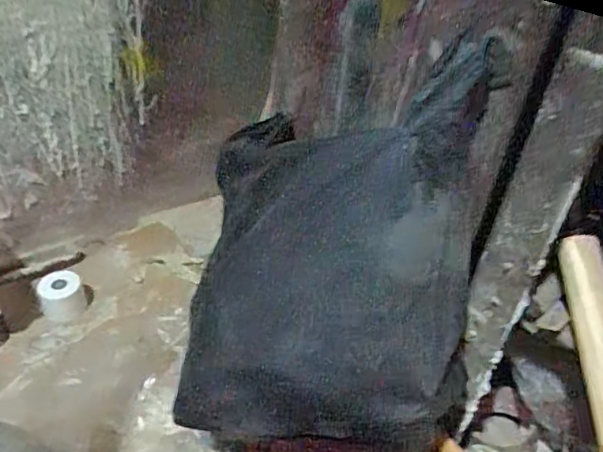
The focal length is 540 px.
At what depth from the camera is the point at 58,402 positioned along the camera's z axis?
0.697 metres

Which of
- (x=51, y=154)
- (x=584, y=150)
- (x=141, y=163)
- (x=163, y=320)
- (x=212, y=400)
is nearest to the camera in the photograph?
(x=584, y=150)

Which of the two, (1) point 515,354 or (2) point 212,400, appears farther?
(1) point 515,354

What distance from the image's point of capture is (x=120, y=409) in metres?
0.723

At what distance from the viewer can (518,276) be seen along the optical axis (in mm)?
478

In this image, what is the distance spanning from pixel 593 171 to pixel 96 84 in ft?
2.420

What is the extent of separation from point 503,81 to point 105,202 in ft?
2.501

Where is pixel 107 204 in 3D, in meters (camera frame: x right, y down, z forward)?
(-0.351, -0.040, 0.998)

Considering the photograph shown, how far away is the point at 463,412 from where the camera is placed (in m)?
0.554

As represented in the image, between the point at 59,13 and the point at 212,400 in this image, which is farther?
the point at 59,13

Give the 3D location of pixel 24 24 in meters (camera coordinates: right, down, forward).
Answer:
(-0.389, -0.282, 0.776)

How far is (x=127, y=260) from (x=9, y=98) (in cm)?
31.5

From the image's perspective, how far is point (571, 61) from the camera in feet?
1.351

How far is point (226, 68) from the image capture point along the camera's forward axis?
33.01 inches

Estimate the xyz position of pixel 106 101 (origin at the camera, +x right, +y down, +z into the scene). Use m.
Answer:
(-0.323, -0.206, 0.912)

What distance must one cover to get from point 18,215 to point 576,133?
84.5cm

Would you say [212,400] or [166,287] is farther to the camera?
[166,287]

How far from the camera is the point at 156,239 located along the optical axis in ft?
3.440

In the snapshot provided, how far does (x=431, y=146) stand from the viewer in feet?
1.495

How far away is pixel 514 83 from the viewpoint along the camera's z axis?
1.484ft

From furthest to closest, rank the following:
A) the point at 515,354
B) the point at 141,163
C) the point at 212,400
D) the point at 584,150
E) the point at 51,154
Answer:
1. the point at 141,163
2. the point at 51,154
3. the point at 515,354
4. the point at 212,400
5. the point at 584,150

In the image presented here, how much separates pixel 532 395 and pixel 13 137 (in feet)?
2.694

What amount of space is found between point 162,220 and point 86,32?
38.3cm
